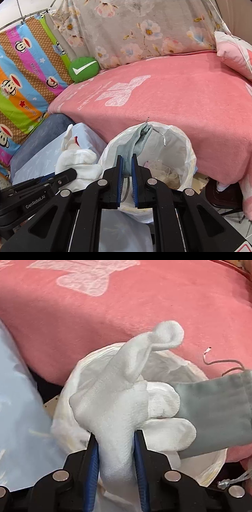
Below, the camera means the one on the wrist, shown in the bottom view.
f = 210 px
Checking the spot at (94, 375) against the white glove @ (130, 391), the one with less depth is the white glove @ (130, 391).
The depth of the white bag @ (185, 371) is thirty-five centimetres.
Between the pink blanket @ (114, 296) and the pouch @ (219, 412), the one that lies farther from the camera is the pink blanket.
